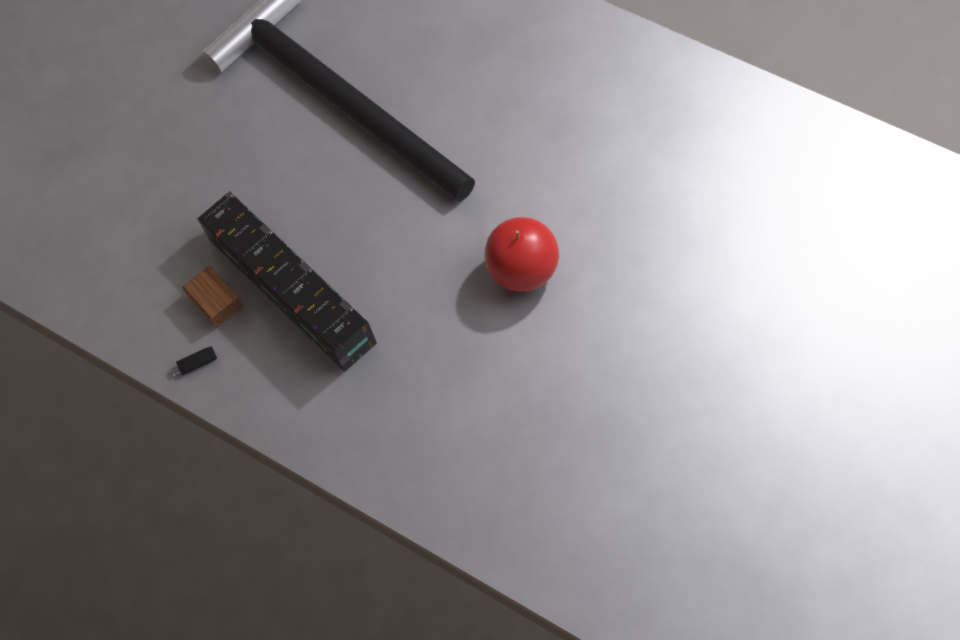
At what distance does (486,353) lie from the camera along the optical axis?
140.3cm

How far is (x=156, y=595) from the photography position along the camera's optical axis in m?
2.00

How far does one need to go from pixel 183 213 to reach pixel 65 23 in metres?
0.27

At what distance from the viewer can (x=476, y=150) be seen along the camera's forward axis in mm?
1494

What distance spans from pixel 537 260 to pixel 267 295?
248mm

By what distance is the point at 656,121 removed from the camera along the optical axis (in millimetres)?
1485

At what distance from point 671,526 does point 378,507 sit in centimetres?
24.2

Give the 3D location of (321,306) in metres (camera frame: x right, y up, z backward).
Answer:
(-0.136, 0.012, -1.393)

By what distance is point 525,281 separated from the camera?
138.7 centimetres

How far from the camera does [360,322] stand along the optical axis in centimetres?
138.2

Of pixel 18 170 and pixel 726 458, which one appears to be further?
pixel 18 170

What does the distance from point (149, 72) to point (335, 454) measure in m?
0.45

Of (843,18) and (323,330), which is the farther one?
(843,18)

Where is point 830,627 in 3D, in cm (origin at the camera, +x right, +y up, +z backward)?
(27.3, -23.9, -126.6)

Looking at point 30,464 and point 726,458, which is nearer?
point 726,458

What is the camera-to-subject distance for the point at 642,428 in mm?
1356

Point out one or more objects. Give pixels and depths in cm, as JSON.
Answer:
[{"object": "block", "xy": [213, 296], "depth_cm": 143.5}, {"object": "plug", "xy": [194, 361], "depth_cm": 142.5}]

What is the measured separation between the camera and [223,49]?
1548mm
